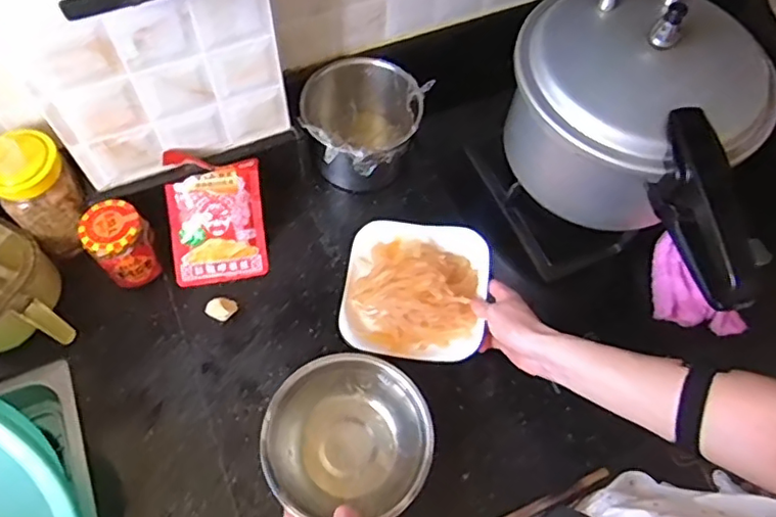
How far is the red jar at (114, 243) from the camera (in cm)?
72.9
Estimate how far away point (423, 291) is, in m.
0.708
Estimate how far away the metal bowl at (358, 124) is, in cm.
82.1
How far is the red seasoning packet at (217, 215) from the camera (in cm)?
75.4
